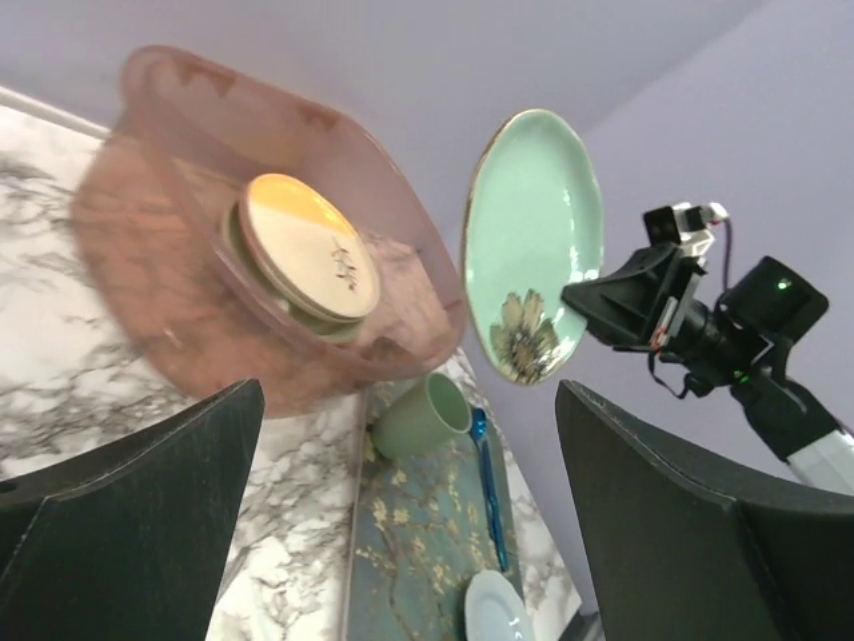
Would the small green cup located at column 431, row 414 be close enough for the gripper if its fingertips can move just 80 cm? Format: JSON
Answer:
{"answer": true}
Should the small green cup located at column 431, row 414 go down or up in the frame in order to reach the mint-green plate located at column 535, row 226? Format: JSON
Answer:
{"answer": "up"}
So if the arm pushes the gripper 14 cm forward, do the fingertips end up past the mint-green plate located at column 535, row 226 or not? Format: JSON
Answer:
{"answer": false}
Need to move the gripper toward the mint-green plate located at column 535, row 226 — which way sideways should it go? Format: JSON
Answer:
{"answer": "right"}
